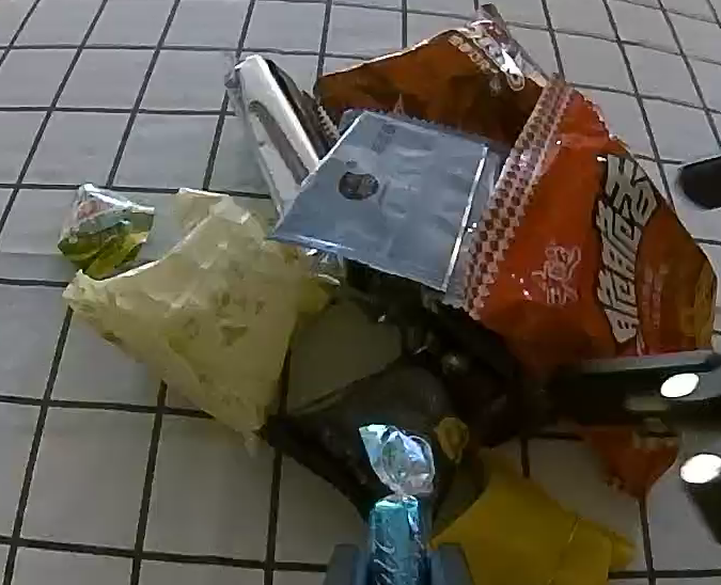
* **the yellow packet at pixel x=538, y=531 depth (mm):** 212
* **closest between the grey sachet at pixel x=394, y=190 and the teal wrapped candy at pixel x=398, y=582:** teal wrapped candy
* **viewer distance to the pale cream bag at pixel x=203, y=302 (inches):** 9.0
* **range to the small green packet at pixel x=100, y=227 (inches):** 10.8
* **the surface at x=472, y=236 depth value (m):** 0.221
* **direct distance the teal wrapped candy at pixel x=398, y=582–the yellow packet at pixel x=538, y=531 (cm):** 10.0
